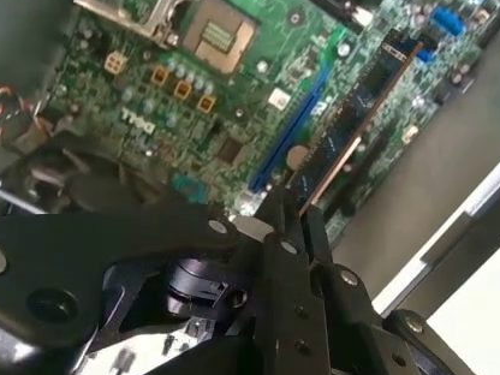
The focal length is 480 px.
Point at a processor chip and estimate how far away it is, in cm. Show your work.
Location: (220, 34)
Edge pixels: (192, 19), (245, 50)
Span in the image = √((245 - 192)² + (50 - 19)²) = 61 px
Physical span ≈ 4.0 cm
Distance from the camera = focal length × physical span / span in the image = 480 × 4.0 / 61 = 31.5 cm
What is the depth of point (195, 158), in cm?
36.9
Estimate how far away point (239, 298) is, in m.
0.113
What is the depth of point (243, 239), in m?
0.124
